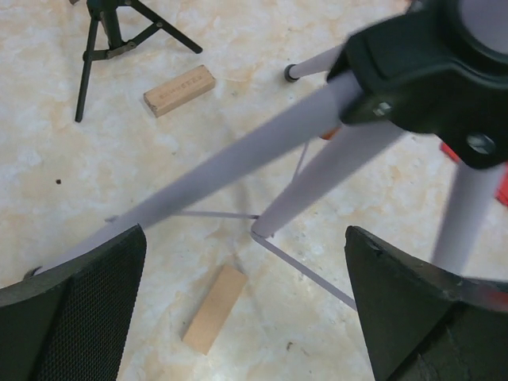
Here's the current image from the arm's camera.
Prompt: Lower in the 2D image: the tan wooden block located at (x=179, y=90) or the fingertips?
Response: The fingertips are lower in the 2D image.

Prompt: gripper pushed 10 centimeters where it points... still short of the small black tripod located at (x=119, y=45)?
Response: Yes

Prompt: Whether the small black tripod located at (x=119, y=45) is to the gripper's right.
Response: No

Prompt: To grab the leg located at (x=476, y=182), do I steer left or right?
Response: Easy: right.

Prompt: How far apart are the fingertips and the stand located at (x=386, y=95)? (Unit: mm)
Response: About 84 millimeters.

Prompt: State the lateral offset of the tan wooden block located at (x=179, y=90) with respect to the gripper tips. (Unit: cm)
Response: For the tan wooden block located at (x=179, y=90): 7.0 centimeters to the left.

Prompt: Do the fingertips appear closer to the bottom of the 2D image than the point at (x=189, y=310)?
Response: No.

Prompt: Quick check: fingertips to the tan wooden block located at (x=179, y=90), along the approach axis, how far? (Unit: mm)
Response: Close to 231 millimeters.

